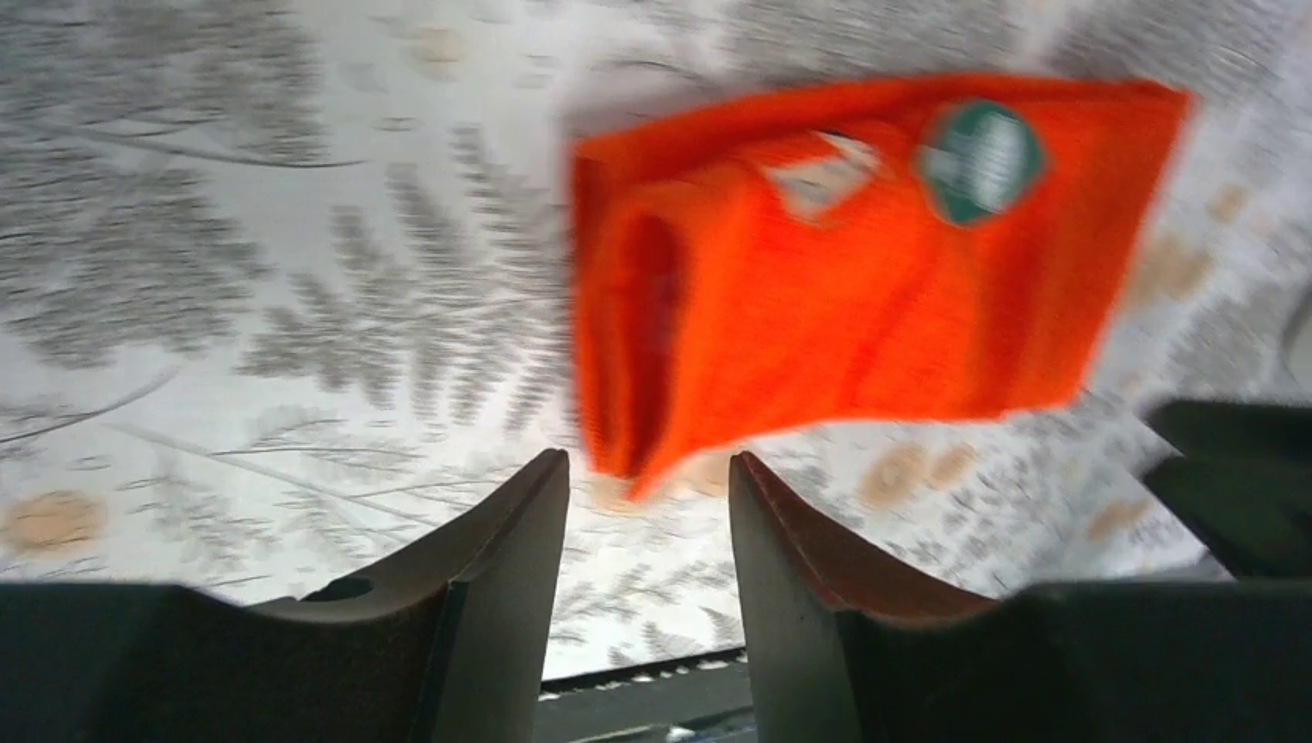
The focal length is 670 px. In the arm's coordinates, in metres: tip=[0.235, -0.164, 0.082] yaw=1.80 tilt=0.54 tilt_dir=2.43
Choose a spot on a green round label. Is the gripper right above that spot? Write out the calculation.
Green round label: pixel (981, 154)
Going straight down, the gripper lands at: (543, 321)
Gap right in the image ≈ 0.140 m
Gap up in the image ≈ 0.044 m
Image right, in the arm's axes = (cos(yaw), sin(yaw)) = (cos(1.80), sin(1.80)) = (-0.227, 0.974)
Image up, in the arm's axes = (-sin(yaw), cos(yaw)) = (-0.974, -0.227)
Move = gap right × image right + gap up × image up = 0.140 × (-0.227, 0.974) + 0.044 × (-0.974, -0.227) = (-0.075, 0.126) m
New position = tip + move = (0.235, -0.164) + (-0.075, 0.126) = (0.160, -0.038) m
Length of the move = √((-0.075)² + 0.126²) = 0.147 m
Lined up (within 0.02 m)? 0.147 ≥ 0.02, so no
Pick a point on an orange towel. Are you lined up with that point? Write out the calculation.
Orange towel: pixel (854, 240)
Going straight down, the gripper lands at: (543, 321)
Gap right in the image ≈ 0.092 m
Gap up in the image ≈ 0.023 m
Image right, in the arm's axes = (cos(yaw), sin(yaw)) = (cos(1.80), sin(1.80)) = (-0.227, 0.974)
Image up, in the arm's axes = (-sin(yaw), cos(yaw)) = (-0.974, -0.227)
Move = gap right × image right + gap up × image up = 0.092 × (-0.227, 0.974) + 0.023 × (-0.974, -0.227) = (-0.043, 0.084) m
New position = tip + move = (0.235, -0.164) + (-0.043, 0.084) = (0.192, -0.080) m
Length of the move = √((-0.043)² + 0.084²) = 0.094 m
Lined up (within 0.02 m)? 0.094 ≥ 0.02, so no
